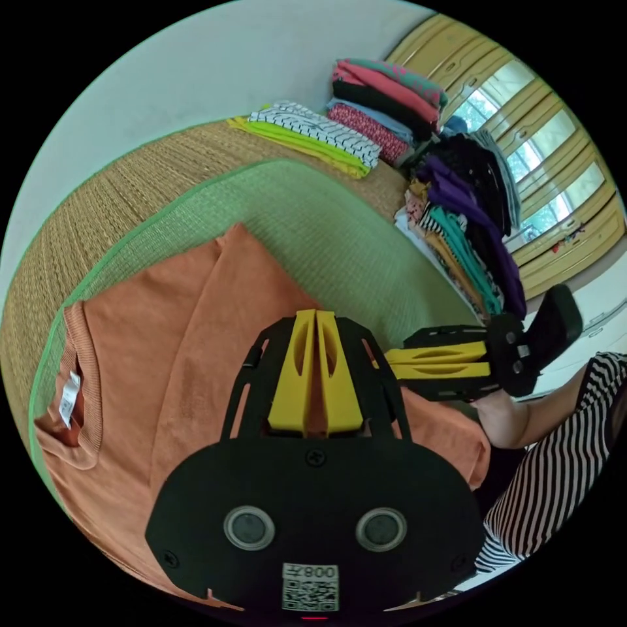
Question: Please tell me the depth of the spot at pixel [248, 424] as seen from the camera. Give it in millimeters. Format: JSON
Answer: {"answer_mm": 60}

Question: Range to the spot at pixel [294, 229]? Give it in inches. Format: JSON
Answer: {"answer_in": 9.5}

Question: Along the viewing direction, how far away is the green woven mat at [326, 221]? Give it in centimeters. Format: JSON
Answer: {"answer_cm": 27.1}

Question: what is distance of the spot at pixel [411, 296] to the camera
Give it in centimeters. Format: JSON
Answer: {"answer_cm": 29.3}

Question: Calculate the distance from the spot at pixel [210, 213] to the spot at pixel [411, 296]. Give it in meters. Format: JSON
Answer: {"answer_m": 0.336}

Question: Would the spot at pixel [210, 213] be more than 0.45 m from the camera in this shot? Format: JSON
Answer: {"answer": false}

